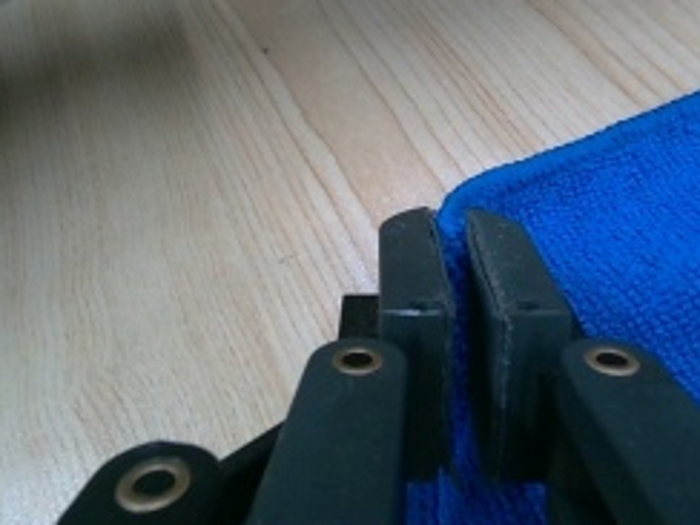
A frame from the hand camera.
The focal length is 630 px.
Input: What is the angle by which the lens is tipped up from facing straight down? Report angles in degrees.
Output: 30 degrees.
